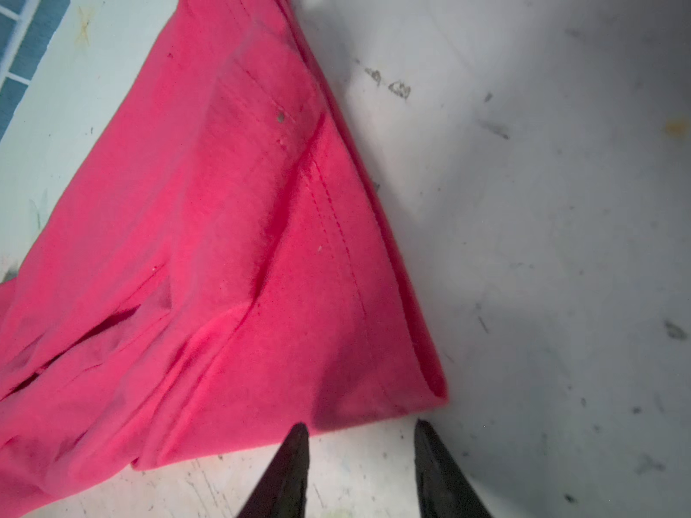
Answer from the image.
(1) At what distance from the camera does the spot at (416, 266) appear in cm? A rough figure will do. Use a full sentence.
Solution: Seen from the camera, the spot at (416, 266) lies at a depth of 10 centimeters.
(2) Estimate the real-world distance between the spot at (385, 311) and the spot at (30, 463). Measure in cm. A rough figure will do. Use a full sentence.
Solution: Between the spot at (385, 311) and the spot at (30, 463), the distance is 30 centimeters.
(3) How far away does the spot at (30, 463) sit from the point where this was shot in cm? A rough figure will do. Use a full sentence.
Solution: The camera is separated from the spot at (30, 463) by 22 centimeters.
(4) The spot at (54, 297) — depth in cm? A rough figure will do. Use a full sentence.
Solution: The distance between the lens and the spot at (54, 297) is 23 centimeters.
